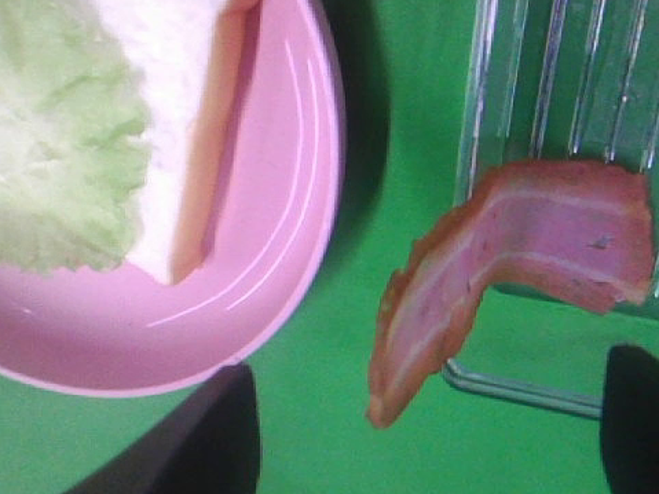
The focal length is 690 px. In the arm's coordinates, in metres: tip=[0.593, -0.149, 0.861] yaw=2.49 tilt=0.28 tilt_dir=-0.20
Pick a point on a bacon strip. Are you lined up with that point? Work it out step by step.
Bacon strip: pixel (562, 227)
Where the gripper would land: (467, 254)
Gap right in the picture: about 0.022 m
Gap up in the picture: about -0.016 m, ignoring height (the point only appears above the landing spot because of the viewpoint)
Picture right, in the arm's axes = (cos(yaw), sin(yaw)) = (cos(2.49), sin(2.49)) = (-0.795, 0.606)
Picture up, in the arm's axes = (-sin(yaw), cos(yaw)) = (-0.606, -0.795)
Move = gap right * picture right + gap up * picture up = 0.022 * (-0.795, 0.606) + (-0.016) * (-0.606, -0.795) = (-0.008, 0.026) m
Goal = tip + move = (0.593, -0.149) + (-0.008, 0.026) = (0.585, -0.123) m
Distance to move = sqrt((-0.008)^2 + 0.026^2) = 0.027 m
Lined up (within 0.02 m)? 0.027 >= 0.02, so no
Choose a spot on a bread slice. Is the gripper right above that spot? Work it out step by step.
Bread slice: pixel (174, 0)
Where the gripper would land: (467, 254)
Gap right in the picture: about -0.093 m
Gap up in the picture: about 0.047 m
Picture right, in the arm's axes = (cos(yaw), sin(yaw)) = (cos(2.49), sin(2.49)) = (-0.795, 0.606)
Picture up, in the arm's axes = (-sin(yaw), cos(yaw)) = (-0.606, -0.795)
Move = gap right * picture right + gap up * picture up = -0.093 * (-0.795, 0.606) + 0.047 * (-0.606, -0.795) = (0.045, -0.094) m
Goal = tip + move = (0.593, -0.149) + (0.045, -0.094) = (0.638, -0.243) m
Distance to move = sqrt(0.045^2 + (-0.094)^2) = 0.104 m
Lined up (within 0.02 m)? 0.104 >= 0.02, so no
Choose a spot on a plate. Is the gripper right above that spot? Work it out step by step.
Plate: pixel (88, 333)
Where the gripper would land: (467, 254)
Gap right in the picture: about -0.146 m
Gap up in the picture: about -0.075 m
Picture right, in the arm's axes = (cos(yaw), sin(yaw)) = (cos(2.49), sin(2.49)) = (-0.795, 0.606)
Picture up, in the arm's axes = (-sin(yaw), cos(yaw)) = (-0.606, -0.795)
Move = gap right * picture right + gap up * picture up = -0.146 * (-0.795, 0.606) + (-0.075) * (-0.606, -0.795) = (0.162, -0.029) m
Goal = tip + move = (0.593, -0.149) + (0.162, -0.029) = (0.755, -0.178) m
Distance to move = sqrt(0.162^2 + (-0.029)^2) = 0.165 m
Lined up (within 0.02 m)? 0.165 >= 0.02, so no
